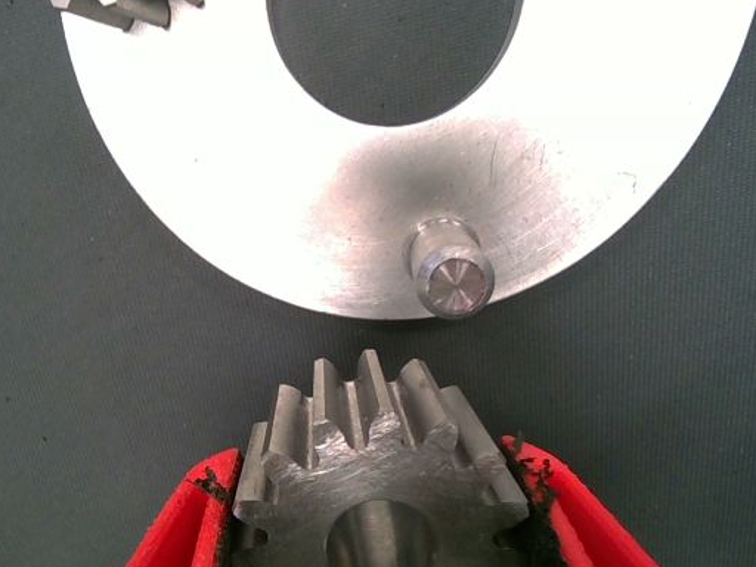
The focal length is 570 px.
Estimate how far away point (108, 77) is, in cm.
11.7
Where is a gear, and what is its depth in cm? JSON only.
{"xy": [377, 498], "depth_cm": 7.6}
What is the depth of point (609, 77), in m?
0.110
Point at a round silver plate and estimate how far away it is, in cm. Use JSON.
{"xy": [304, 200], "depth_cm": 12.4}
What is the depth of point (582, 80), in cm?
11.1
